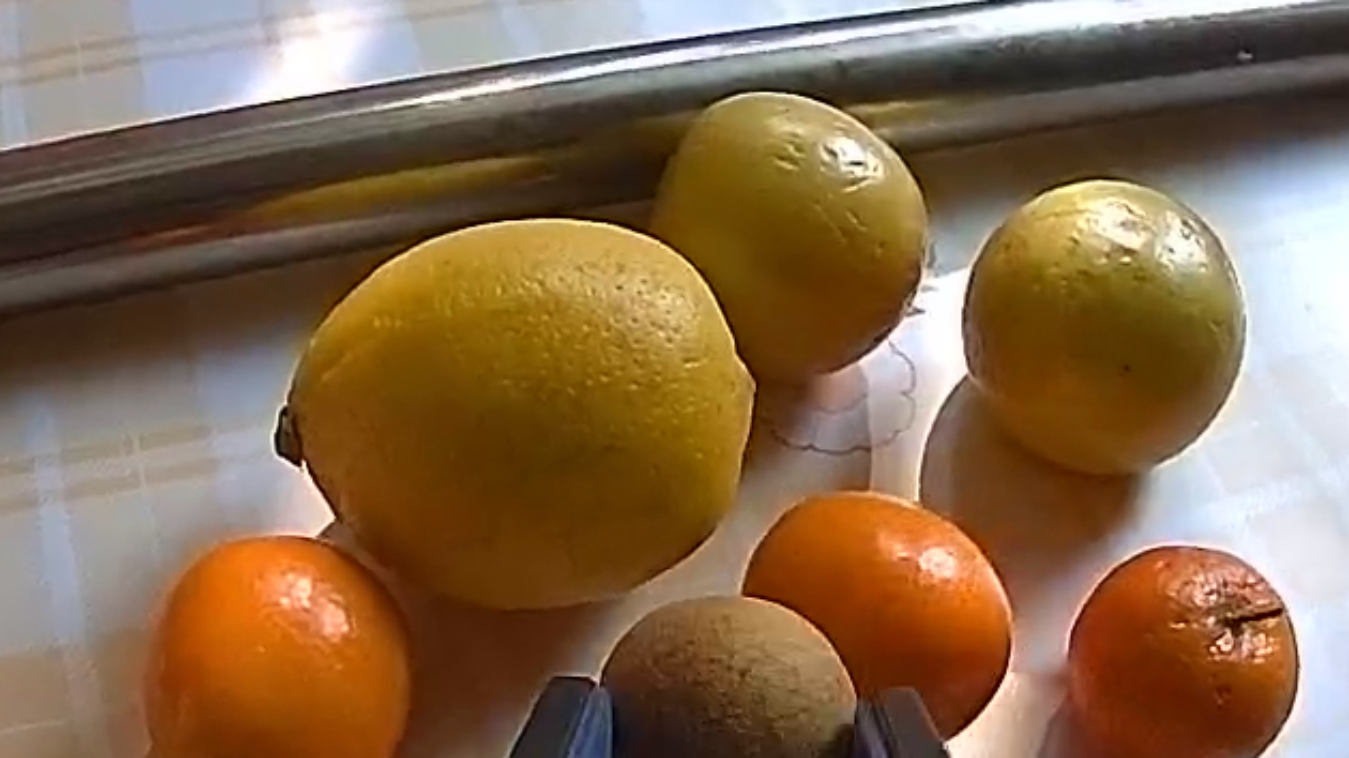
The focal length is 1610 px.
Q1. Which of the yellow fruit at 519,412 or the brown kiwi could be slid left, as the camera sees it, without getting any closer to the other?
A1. the yellow fruit

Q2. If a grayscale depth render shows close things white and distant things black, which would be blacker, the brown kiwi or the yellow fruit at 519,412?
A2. the yellow fruit

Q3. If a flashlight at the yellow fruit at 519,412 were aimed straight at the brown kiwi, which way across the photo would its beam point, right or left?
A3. right

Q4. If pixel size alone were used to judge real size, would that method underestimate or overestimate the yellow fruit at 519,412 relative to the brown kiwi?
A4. underestimate

